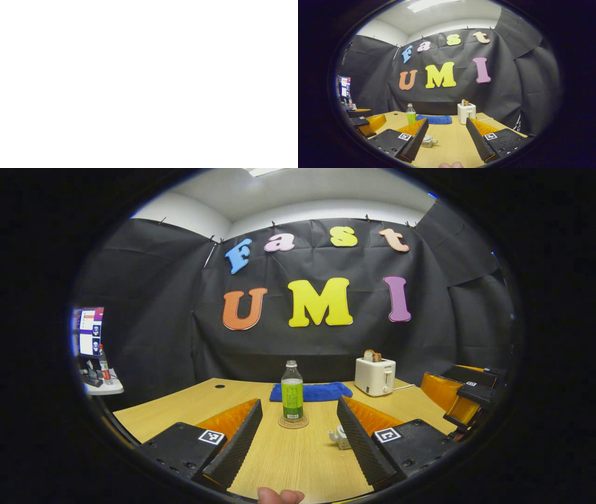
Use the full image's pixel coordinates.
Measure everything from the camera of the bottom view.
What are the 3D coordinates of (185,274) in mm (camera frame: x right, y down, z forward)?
(-821, -532, 751)

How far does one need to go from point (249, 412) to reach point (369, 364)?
0.527m

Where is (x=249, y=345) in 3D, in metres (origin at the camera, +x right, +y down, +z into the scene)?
(-0.276, 0.034, 0.796)

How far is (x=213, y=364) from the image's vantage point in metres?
0.828

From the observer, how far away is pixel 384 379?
476 mm

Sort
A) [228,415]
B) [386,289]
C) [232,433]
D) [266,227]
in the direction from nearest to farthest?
[232,433] < [228,415] < [386,289] < [266,227]

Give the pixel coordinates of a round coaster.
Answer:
(293, 422)

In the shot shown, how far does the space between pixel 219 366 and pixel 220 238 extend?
137.2 cm

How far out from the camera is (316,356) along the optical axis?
0.740 m

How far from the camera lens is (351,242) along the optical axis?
74.6 centimetres

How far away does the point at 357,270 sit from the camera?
0.743 metres

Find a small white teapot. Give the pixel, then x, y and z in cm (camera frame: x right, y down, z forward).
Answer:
[340,438], at (7.9, 21.4, 21.6)

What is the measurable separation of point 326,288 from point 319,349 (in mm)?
373

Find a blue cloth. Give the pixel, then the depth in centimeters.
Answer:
(310, 391), 57.8 centimeters

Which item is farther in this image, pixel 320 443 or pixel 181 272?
pixel 181 272

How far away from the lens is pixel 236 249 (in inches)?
36.33

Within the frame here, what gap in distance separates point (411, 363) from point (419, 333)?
19.5 cm

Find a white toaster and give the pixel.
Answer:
[374,376]

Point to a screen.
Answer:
[89,331]

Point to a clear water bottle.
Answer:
(292, 391)

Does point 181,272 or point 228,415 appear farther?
point 181,272

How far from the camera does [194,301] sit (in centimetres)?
85.7

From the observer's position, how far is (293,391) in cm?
35.0
